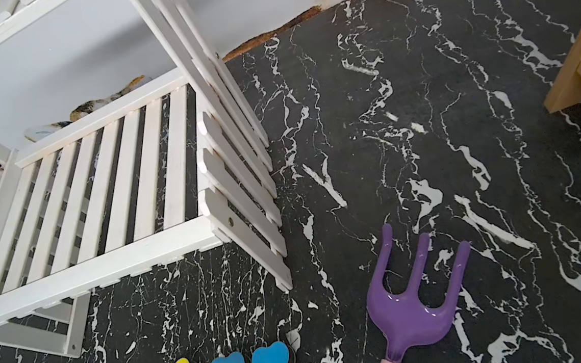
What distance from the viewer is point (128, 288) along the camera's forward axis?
43.2 centimetres

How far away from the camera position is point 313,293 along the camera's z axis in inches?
13.57

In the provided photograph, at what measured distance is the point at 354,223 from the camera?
365 millimetres

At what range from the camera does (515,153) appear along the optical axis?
34.1cm

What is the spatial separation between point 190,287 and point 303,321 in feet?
0.49

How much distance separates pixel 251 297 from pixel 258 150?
15.8 cm

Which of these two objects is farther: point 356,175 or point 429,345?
point 356,175

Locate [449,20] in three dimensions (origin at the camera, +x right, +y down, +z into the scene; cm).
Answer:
(20.2, -19.1, 45.3)

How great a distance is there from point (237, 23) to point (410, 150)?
376 millimetres

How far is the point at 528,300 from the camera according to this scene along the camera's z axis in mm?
280

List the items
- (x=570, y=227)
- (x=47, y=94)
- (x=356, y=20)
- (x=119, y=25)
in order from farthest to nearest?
(x=47, y=94) > (x=119, y=25) > (x=356, y=20) > (x=570, y=227)

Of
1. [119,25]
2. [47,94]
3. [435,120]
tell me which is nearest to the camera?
[435,120]

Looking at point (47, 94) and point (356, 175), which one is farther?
point (47, 94)

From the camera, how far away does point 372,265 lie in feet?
1.11

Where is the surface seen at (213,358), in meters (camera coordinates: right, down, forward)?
(-0.081, 0.173, 0.349)

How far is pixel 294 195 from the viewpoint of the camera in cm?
41.2

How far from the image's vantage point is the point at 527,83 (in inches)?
14.63

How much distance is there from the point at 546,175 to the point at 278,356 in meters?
0.29

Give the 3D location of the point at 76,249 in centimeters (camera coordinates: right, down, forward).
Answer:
(-20.8, 6.2, 32.3)

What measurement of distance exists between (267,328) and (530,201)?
271mm

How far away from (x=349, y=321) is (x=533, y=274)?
15.7 cm

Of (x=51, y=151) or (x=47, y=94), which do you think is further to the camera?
(x=47, y=94)

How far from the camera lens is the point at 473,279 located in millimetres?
301
